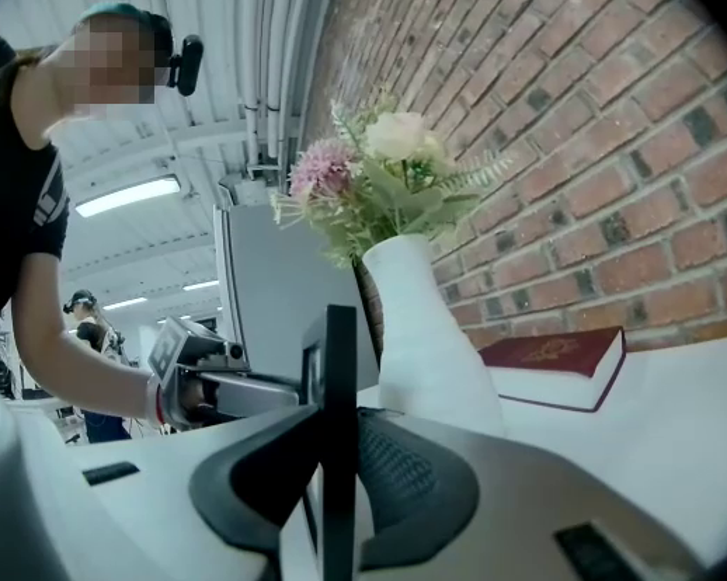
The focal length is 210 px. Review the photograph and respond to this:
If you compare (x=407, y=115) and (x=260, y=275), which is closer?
(x=407, y=115)

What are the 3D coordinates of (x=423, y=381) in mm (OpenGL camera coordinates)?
(43, -63, -140)

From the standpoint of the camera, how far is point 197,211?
2376mm

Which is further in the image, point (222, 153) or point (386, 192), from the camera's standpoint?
point (222, 153)

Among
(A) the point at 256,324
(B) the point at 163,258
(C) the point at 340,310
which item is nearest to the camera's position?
(C) the point at 340,310

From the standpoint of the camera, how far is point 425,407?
135 mm

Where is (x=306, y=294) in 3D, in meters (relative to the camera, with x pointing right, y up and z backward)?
(-0.224, -0.013, -0.811)

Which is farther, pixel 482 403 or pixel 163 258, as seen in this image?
pixel 163 258

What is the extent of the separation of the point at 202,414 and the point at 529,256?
0.528 meters

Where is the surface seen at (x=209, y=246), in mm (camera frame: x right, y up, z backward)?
(-2569, 780, -2972)

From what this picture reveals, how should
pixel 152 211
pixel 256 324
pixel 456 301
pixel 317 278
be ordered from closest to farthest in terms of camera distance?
pixel 456 301, pixel 256 324, pixel 317 278, pixel 152 211

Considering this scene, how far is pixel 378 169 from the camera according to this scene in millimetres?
130

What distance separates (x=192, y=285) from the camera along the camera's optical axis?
3.347 meters

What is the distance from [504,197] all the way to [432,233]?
31.9 centimetres

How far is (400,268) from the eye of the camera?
0.535 feet

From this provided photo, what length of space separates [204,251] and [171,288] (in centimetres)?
134.1

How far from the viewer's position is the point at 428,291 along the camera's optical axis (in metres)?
0.161

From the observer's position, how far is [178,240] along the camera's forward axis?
2.747 metres

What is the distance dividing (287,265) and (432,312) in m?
0.755

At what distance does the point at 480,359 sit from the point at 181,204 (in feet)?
11.210

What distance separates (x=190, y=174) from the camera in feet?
5.827

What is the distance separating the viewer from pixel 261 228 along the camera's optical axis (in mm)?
806

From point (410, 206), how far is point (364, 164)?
4.2 cm
